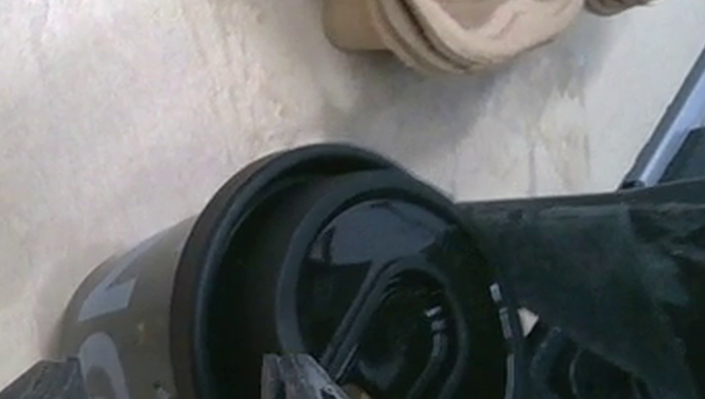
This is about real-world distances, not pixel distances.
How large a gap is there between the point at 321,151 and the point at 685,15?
410 millimetres

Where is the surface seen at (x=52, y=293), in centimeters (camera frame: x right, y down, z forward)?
(-8.5, 2.6, 23.9)

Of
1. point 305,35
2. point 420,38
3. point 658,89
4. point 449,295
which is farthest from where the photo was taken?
point 658,89

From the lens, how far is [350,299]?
17.8 centimetres

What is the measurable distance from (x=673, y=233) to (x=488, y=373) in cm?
4.7

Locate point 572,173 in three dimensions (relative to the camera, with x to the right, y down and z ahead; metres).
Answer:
(0.100, -0.012, 0.430)

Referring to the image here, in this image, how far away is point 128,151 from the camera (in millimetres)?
265

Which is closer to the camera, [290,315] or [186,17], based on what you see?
[290,315]

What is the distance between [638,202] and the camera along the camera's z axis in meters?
0.185

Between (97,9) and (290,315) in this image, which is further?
(97,9)

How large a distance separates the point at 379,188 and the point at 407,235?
1.2cm

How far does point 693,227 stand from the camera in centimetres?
18.1

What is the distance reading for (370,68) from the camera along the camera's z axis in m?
0.347

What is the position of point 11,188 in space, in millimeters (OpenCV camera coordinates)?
(-95, -3, 236)

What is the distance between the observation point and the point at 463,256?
197 mm

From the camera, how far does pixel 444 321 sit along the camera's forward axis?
0.629 feet

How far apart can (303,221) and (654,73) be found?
377mm

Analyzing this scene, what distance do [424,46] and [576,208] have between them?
0.115 meters

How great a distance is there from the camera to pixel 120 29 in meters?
0.270

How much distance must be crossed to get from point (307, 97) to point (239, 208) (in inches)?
6.01

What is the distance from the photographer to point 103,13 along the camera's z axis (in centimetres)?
26.6

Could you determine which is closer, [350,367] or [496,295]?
[350,367]

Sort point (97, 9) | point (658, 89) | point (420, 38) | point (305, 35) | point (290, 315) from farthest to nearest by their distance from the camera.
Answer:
point (658, 89) → point (305, 35) → point (420, 38) → point (97, 9) → point (290, 315)
